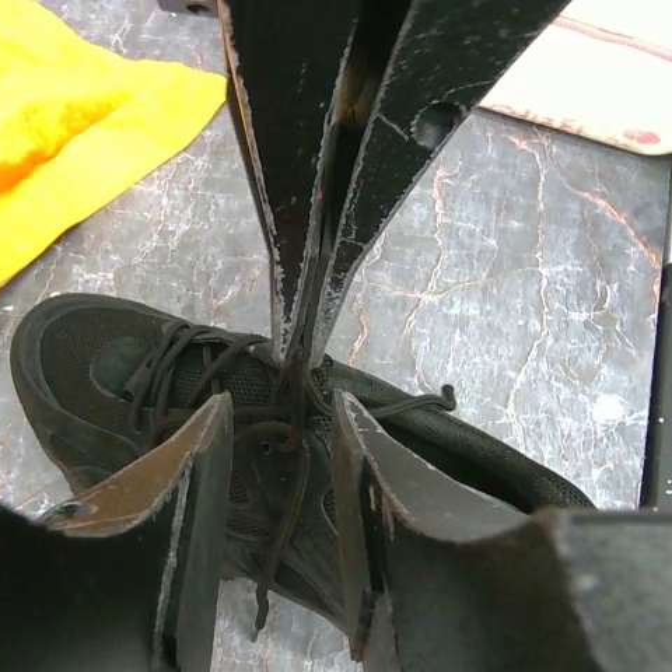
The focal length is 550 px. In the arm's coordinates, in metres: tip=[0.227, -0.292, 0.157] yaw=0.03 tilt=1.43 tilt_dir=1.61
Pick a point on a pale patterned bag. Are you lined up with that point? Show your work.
Pale patterned bag: pixel (623, 73)
Going straight down, the gripper lands at: (287, 461)
Offset right in the image: about 0.247 m
Offset up in the image: about 0.316 m
Image right, in the arm's axes = (cos(yaw), sin(yaw)) = (cos(0.03), sin(0.03)) = (1.000, 0.030)
Image up, in the arm's axes = (-sin(yaw), cos(yaw)) = (-0.030, 1.000)
Move = offset right * image right + offset up * image up = 0.247 * (1.000, 0.030) + 0.316 * (-0.030, 1.000) = (0.238, 0.323) m
New position = tip + move = (0.227, -0.292) + (0.238, 0.323) = (0.465, 0.031) m
Distance to move = sqrt(0.238^2 + 0.323^2) = 0.401 m
Lined up (within 0.02 m)? 0.401 >= 0.02, so no
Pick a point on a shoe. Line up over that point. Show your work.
Shoe: pixel (109, 371)
Going straight down, the gripper lands at: (287, 461)
Offset right in the image: about -0.077 m
Offset up in the image: about 0.048 m
Image right, in the arm's axes = (cos(yaw), sin(yaw)) = (cos(0.03), sin(0.03)) = (1.000, 0.030)
Image up, in the arm's axes = (-sin(yaw), cos(yaw)) = (-0.030, 1.000)
Move = offset right * image right + offset up * image up = -0.077 * (1.000, 0.030) + 0.048 * (-0.030, 1.000) = (-0.078, 0.046) m
New position = tip + move = (0.227, -0.292) + (-0.078, 0.046) = (0.149, -0.246) m
Distance to move = sqrt((-0.078)^2 + 0.046^2) = 0.091 m
Lined up already (within 0.02 m)? 0.091 >= 0.02, so no
